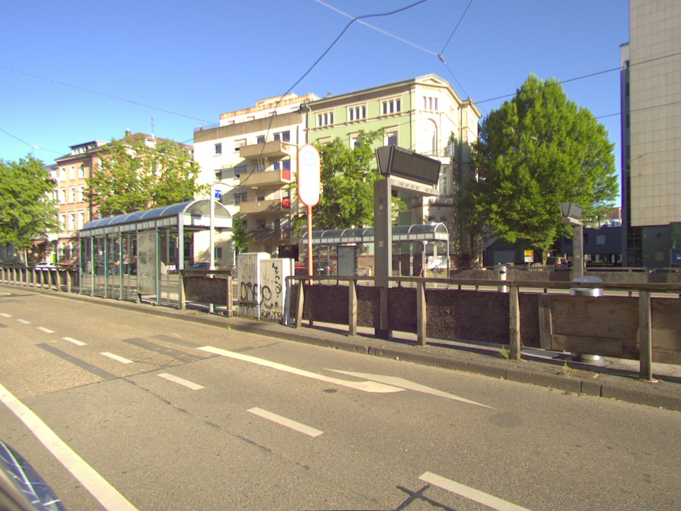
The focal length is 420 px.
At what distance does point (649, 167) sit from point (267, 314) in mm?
35409

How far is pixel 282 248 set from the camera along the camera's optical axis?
4635 cm

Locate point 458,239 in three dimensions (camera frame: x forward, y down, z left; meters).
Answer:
(39.86, -1.49, -11.20)

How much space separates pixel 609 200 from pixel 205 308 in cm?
3349

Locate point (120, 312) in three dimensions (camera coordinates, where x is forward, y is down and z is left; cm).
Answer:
(1250, 160, 636)

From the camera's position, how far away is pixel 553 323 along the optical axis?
202 inches

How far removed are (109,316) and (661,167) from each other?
3763 centimetres

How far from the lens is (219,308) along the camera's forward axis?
1238cm

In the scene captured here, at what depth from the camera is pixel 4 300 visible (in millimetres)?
17243

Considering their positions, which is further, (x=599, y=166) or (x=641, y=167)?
(x=641, y=167)

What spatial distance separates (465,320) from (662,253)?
3463cm

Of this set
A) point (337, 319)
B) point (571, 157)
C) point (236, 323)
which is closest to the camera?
point (337, 319)

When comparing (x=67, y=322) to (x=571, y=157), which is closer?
(x=67, y=322)

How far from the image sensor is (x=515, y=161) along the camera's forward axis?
29.9 metres

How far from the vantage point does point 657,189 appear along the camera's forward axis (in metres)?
31.9

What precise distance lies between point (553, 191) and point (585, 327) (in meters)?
30.4

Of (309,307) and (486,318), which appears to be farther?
(309,307)

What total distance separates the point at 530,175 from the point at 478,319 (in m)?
25.6

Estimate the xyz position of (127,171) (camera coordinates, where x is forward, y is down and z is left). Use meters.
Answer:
(42.74, -8.10, 21.12)

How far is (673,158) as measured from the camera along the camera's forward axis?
3125cm

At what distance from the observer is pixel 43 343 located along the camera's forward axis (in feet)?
26.0

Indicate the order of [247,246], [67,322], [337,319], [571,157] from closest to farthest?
1. [337,319]
2. [67,322]
3. [571,157]
4. [247,246]

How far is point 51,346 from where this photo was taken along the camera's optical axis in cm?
761
